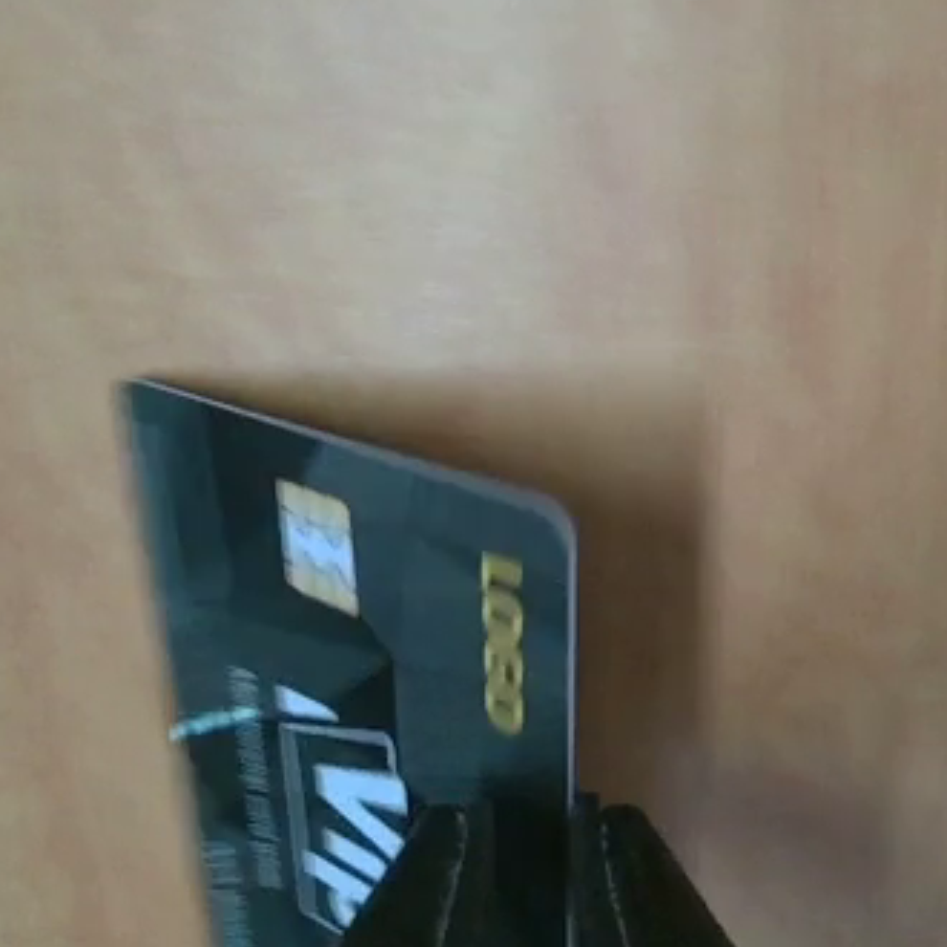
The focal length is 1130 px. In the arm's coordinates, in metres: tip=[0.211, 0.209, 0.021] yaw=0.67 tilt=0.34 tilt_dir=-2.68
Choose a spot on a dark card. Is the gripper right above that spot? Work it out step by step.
Dark card: pixel (365, 601)
Going straight down, the gripper lands at: (543, 840)
Offset right in the picture ≈ -0.020 m
Offset up in the picture ≈ 0.017 m
Picture right, in the arm's axes = (cos(yaw), sin(yaw)) = (cos(0.67), sin(0.67)) = (0.784, 0.621)
Picture up, in the arm's axes = (-sin(yaw), cos(yaw)) = (-0.621, 0.784)
Move = offset right · picture right + offset up · picture up = -0.020 · (0.784, 0.621) + 0.017 · (-0.621, 0.784) = (-0.026, 0.001) m
Target = tip + move = (0.211, 0.209) + (-0.026, 0.001) = (0.185, 0.210) m
Distance to move = √((-0.026)² + 0.001²) = 0.026 m
Lined up (within 0.02 m)? 0.026 ≥ 0.02, so no
